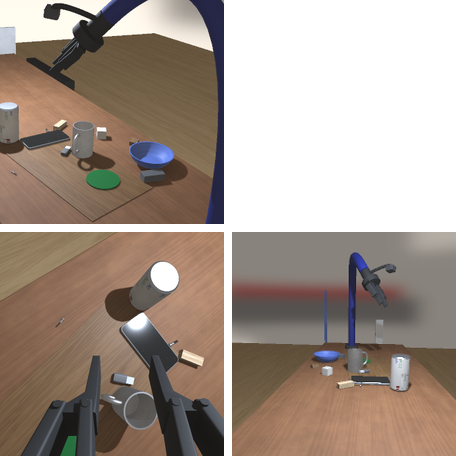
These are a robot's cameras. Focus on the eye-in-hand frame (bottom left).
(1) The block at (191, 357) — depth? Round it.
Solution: 0.48 meters
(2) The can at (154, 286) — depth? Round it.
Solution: 0.36 meters
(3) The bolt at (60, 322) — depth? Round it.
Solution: 0.43 meters
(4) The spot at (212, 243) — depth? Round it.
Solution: 0.56 meters
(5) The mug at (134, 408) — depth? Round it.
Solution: 0.45 meters
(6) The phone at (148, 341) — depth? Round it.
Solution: 0.47 meters
